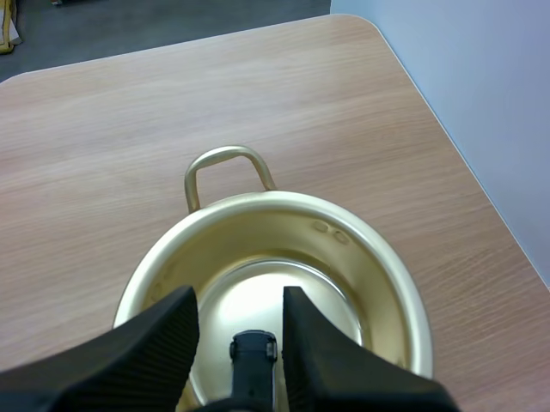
<question>i need the depth for the point at <491, 373>
[cm]</question>
<answer>22.3 cm</answer>
<question>i need the depth for the point at <523, 99>
[cm]</question>
<answer>22.2 cm</answer>
<question>i need the depth for the point at <14, 29>
[cm]</question>
<answer>141.1 cm</answer>
<question>i need the depth for the point at <321, 190>
[cm]</question>
<answer>29.3 cm</answer>
<question>i need the depth for the point at <181, 187>
[cm]</question>
<answer>29.8 cm</answer>
<question>i need the depth for the point at <247, 36>
[cm]</question>
<answer>39.5 cm</answer>
<question>How far into the scene is the point at <173, 38>, counting from the camera in cm?</question>
<answer>139.6 cm</answer>
<question>Now find how far the point at <14, 29> is from the point at <523, 99>. [cm]</question>
<answer>188.3 cm</answer>
